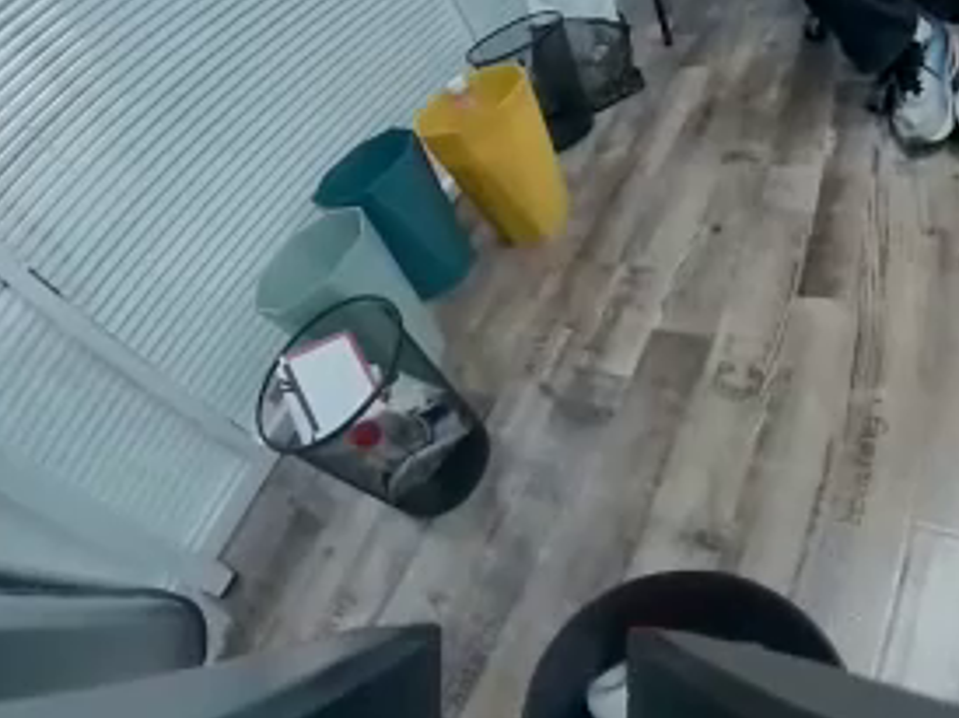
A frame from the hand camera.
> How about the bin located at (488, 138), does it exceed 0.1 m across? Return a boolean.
true
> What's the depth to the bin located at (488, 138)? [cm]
80.0 cm
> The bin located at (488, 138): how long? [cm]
30.8 cm
